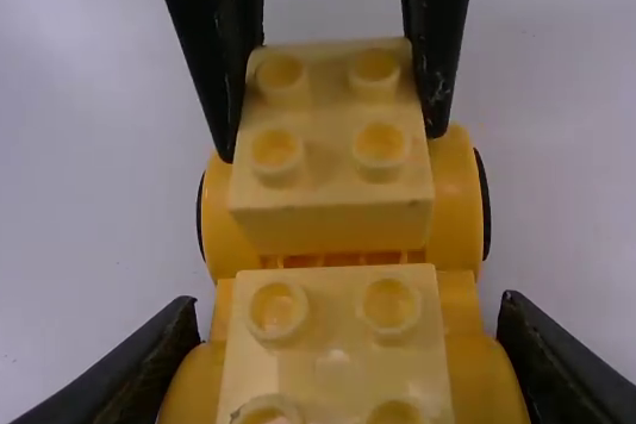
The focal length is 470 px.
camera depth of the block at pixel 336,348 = 6.4cm
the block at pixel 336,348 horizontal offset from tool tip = 0.2cm to the left
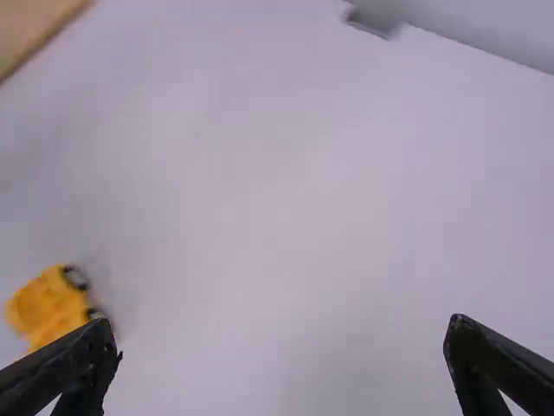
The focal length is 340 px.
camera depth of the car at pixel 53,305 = 28.2cm
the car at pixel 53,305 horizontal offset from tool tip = 19.0cm to the left
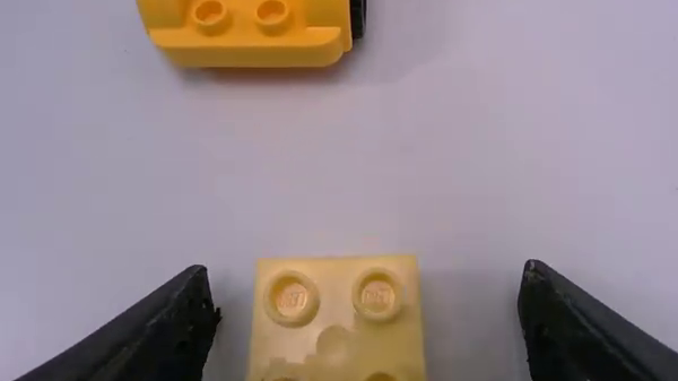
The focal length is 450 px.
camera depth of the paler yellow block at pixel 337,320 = 7.9cm
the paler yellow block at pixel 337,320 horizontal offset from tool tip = 0.5cm to the left
